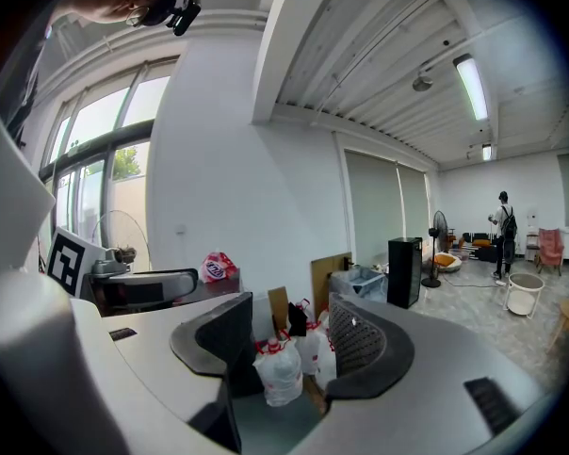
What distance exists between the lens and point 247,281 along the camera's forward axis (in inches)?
55.37

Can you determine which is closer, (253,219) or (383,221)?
(253,219)

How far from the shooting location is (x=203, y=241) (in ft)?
4.244

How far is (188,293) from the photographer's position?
0.429ft

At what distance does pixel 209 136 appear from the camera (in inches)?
51.16

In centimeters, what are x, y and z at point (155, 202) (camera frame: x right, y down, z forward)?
(-129.0, -25.4, 114.2)

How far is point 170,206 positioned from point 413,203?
4469 mm

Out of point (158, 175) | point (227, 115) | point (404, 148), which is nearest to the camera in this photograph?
point (158, 175)

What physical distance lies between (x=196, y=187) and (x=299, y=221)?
114.6 centimetres

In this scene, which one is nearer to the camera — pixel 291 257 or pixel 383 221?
pixel 291 257

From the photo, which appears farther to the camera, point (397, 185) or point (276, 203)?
point (397, 185)

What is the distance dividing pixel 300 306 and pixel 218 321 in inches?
52.59

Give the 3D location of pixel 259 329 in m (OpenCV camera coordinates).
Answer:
(-0.249, 1.000, 1.220)

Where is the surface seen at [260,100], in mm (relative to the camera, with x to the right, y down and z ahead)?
(-238, -1231, 1100)

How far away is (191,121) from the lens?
1227 mm

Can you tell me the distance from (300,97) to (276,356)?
93.82 inches

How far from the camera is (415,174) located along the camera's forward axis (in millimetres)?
2798

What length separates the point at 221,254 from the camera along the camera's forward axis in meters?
0.909

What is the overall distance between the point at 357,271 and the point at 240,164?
6.174 feet

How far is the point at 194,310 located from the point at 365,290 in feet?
5.053

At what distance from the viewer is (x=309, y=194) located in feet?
5.418

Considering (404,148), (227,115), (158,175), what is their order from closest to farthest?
(158,175), (227,115), (404,148)

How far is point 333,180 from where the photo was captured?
5.803 feet
